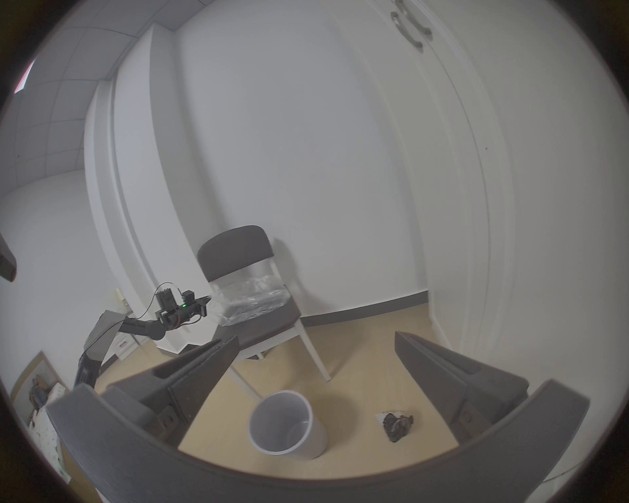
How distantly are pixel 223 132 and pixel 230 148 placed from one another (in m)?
0.12

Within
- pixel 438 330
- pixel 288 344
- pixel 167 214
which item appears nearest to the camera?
pixel 438 330

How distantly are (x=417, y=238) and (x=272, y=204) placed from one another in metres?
0.81

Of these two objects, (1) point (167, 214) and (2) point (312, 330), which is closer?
(1) point (167, 214)

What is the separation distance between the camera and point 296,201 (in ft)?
2.87

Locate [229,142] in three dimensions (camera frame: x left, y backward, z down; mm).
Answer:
(499, -809, -638)

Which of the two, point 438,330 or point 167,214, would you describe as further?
point 167,214

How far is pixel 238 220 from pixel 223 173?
30.4 centimetres

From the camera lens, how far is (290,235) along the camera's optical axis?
3.109ft

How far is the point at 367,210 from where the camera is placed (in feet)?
2.71

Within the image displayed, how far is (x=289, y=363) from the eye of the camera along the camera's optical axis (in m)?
0.88

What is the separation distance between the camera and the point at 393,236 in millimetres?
844

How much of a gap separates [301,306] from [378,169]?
93.4 centimetres

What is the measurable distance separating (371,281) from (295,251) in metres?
0.47

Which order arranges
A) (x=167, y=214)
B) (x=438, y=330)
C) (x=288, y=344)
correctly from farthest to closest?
(x=288, y=344) > (x=167, y=214) > (x=438, y=330)

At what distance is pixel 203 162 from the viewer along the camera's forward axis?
2.874ft

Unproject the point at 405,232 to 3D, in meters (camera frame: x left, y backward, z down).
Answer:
(-0.476, -0.825, -0.102)

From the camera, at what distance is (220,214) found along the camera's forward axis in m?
0.98

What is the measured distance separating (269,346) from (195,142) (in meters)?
1.26

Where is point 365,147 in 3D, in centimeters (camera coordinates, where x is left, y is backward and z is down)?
(-24.0, -72.0, -50.5)

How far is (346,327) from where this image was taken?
1019mm

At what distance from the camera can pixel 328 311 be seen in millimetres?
1083

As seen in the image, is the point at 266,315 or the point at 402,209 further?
the point at 402,209
